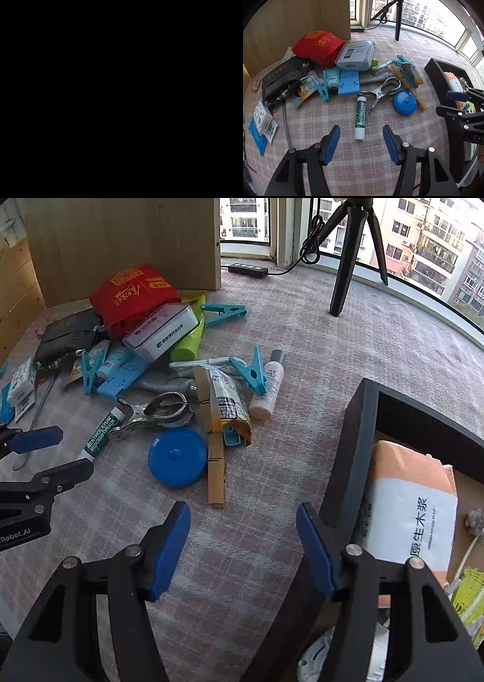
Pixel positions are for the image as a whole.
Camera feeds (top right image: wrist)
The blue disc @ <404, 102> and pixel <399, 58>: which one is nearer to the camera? the blue disc @ <404, 102>
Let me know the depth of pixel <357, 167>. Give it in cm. 12.2 cm
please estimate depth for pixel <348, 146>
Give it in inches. 5.4 in
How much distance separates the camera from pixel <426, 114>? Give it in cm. 16.2 cm
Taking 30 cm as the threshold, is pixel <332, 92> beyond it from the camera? nope
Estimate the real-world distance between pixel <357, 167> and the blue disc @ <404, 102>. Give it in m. 0.138 m
